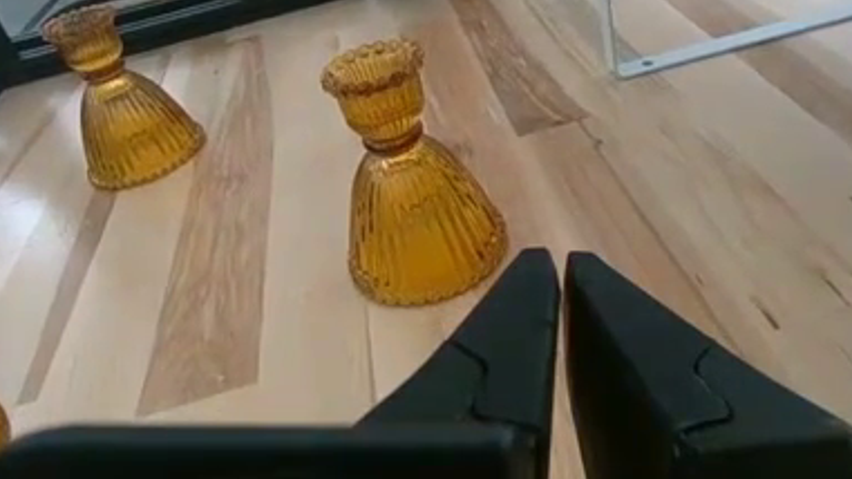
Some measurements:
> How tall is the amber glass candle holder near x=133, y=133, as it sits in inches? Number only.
3.2
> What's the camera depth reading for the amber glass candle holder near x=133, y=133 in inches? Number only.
16.0
